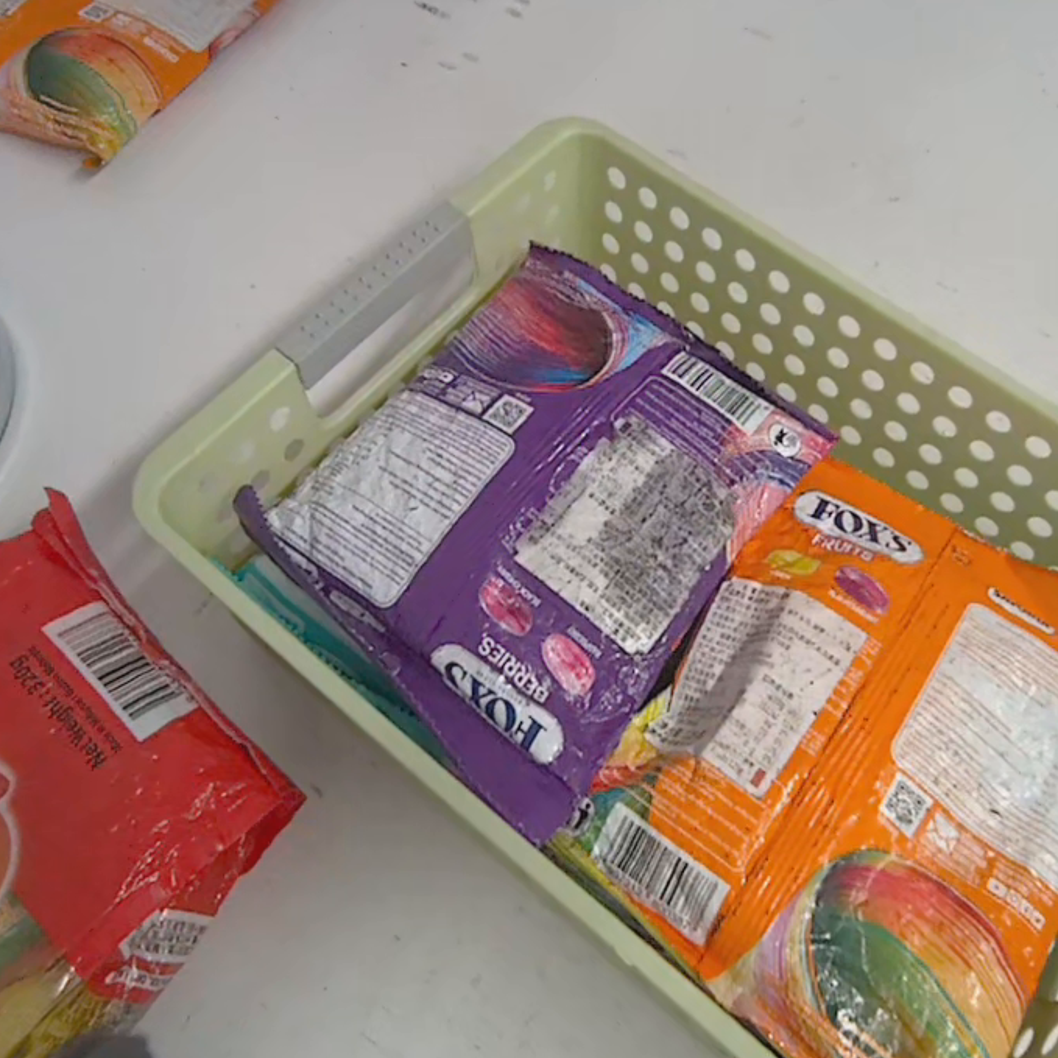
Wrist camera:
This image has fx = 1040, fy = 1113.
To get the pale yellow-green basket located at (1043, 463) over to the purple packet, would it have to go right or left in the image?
left
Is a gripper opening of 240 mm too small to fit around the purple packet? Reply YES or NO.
NO
